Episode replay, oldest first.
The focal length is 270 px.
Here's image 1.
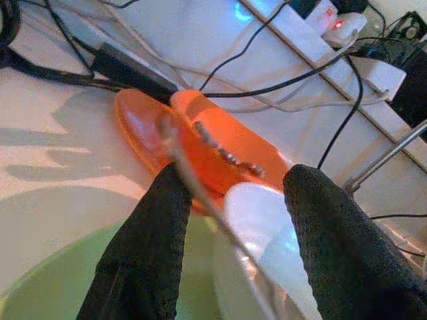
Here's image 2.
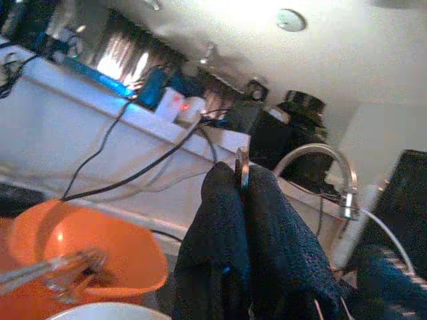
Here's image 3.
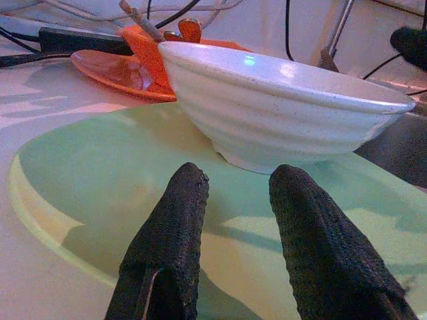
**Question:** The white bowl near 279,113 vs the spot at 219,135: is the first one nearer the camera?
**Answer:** Yes.

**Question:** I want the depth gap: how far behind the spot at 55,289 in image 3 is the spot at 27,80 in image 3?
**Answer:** 0.189 metres.

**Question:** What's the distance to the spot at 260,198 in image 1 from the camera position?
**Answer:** 0.206 metres.

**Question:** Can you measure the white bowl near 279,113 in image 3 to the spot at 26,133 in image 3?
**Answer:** 0.173 metres.

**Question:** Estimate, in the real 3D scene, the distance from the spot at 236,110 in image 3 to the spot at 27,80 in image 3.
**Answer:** 0.267 metres.

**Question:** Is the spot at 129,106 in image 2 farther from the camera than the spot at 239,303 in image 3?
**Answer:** Yes.

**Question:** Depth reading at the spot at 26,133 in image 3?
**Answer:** 0.186 metres.

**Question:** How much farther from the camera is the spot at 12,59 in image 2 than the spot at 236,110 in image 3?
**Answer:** 0.250 metres.

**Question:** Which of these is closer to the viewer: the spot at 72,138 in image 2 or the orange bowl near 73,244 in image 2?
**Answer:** The orange bowl near 73,244 in image 2.

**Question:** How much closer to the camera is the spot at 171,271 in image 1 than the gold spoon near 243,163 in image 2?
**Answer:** 0.024 metres.

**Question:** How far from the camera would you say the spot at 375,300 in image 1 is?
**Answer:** 0.054 metres.

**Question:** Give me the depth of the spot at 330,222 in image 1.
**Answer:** 0.069 metres.

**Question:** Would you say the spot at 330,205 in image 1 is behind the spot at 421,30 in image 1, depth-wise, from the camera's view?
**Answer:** No.

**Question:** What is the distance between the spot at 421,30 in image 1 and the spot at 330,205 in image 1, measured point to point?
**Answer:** 0.882 metres.

